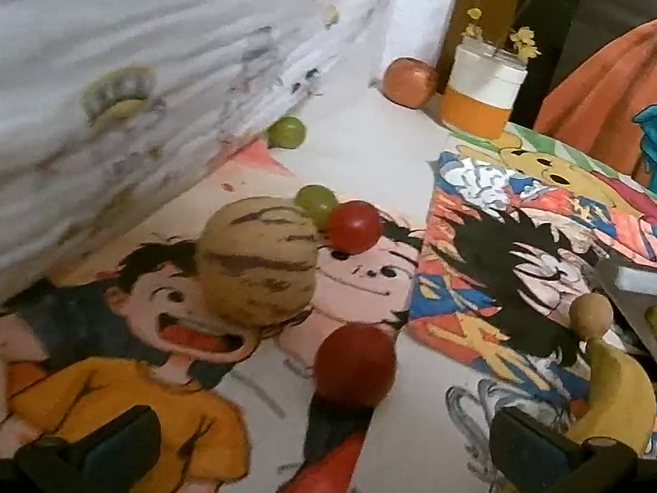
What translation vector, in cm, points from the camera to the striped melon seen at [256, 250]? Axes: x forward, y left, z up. (18.7, 2.5, 1.2)
